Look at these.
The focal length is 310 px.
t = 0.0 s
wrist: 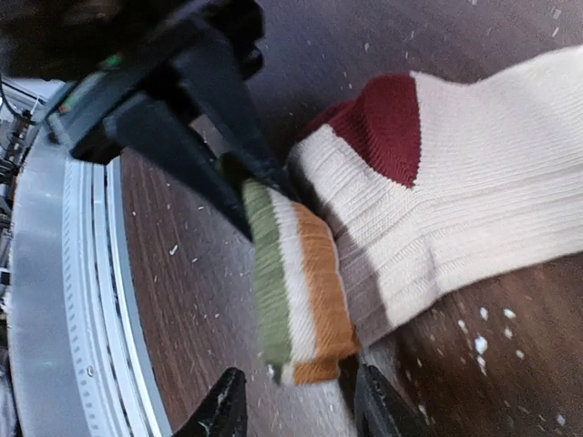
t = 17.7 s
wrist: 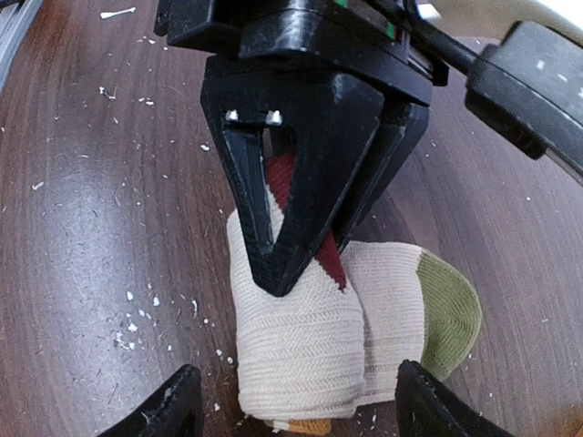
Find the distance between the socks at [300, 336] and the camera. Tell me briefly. 3.8 in.
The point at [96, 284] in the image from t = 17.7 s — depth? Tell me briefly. The camera is 4.8 in from the point at [96, 284] in the image from t = 17.7 s.
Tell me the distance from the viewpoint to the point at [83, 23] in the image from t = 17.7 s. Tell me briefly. 7.3 in or so.
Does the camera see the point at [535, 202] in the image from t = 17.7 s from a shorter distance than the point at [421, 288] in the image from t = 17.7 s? no
